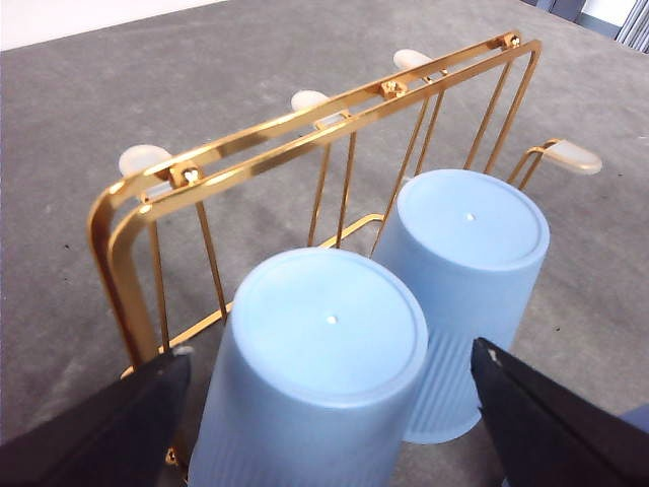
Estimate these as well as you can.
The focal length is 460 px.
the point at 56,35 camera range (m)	0.50
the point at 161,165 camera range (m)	0.12
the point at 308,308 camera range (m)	0.13
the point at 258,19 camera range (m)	0.60
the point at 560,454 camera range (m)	0.08
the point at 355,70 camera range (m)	0.55
